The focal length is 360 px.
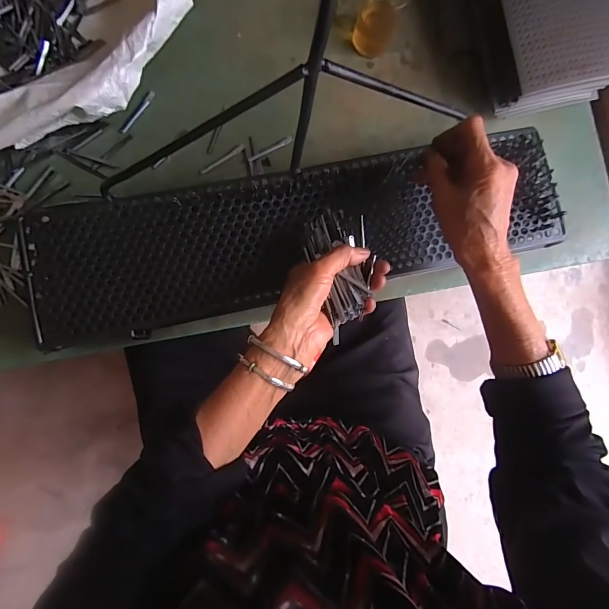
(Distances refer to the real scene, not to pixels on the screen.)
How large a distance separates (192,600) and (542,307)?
1315mm

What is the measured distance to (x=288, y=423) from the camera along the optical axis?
0.469 metres

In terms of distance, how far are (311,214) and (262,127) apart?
16.0cm

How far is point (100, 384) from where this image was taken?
976 millimetres

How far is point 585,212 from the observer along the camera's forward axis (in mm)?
511

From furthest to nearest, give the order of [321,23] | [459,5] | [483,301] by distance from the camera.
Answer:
[459,5] → [483,301] → [321,23]

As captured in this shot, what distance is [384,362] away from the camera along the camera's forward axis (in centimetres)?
53.7

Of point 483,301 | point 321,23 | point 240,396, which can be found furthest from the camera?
point 483,301

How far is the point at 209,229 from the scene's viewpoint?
394 millimetres

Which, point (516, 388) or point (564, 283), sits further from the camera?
point (564, 283)

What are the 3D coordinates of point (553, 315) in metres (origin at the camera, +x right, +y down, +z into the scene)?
(0.827, 0.037, 1.186)

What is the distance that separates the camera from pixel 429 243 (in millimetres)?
412

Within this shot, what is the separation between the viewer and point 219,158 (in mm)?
468

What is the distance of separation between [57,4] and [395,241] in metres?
0.520

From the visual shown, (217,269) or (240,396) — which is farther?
(217,269)

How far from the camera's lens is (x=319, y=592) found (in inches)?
9.32

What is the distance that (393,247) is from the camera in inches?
16.40

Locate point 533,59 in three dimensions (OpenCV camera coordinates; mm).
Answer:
(291, -312, 453)

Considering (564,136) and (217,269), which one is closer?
(217,269)

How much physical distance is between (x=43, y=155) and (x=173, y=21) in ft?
0.750

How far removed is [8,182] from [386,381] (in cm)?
56.1

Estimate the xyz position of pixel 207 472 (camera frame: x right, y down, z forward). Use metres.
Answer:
(-0.080, 0.140, 0.297)

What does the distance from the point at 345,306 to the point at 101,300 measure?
0.258m
